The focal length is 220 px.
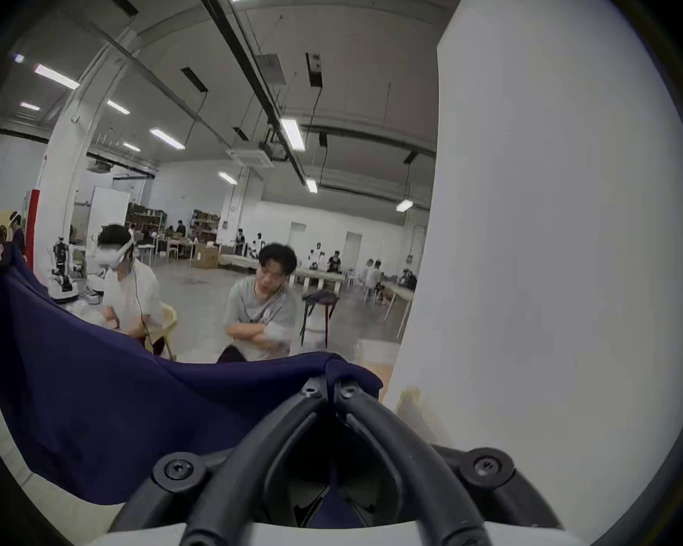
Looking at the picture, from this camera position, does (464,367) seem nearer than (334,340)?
Yes

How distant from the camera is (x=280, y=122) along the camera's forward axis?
351.8 centimetres

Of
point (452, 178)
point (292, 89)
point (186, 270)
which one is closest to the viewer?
point (452, 178)

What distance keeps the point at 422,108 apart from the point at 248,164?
4.631m

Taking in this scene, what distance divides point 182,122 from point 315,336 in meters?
7.470

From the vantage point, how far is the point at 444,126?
3.327ft

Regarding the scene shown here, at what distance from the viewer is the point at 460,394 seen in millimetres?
541

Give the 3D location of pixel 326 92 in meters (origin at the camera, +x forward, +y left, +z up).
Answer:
(4.178, 0.311, 4.388)

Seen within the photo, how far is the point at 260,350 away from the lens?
1185 millimetres

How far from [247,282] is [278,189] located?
746.0cm

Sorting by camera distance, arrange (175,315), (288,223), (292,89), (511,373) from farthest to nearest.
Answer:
1. (288,223)
2. (292,89)
3. (175,315)
4. (511,373)

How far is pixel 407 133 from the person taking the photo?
484.9cm

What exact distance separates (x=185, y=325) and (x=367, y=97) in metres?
5.971

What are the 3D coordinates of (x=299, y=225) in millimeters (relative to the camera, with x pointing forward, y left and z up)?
(7797, 1521, 1743)

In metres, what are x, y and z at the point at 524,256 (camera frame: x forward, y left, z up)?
(0.428, -0.456, 0.046)

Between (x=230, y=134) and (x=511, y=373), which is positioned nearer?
(x=511, y=373)

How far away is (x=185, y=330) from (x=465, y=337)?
3.308 metres

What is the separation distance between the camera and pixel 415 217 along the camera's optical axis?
308.55 inches

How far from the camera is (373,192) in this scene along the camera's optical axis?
8.123 meters

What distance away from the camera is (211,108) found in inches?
183.80

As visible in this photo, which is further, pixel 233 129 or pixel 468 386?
pixel 233 129

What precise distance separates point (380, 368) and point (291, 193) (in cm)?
710.1

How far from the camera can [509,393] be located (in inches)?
14.04
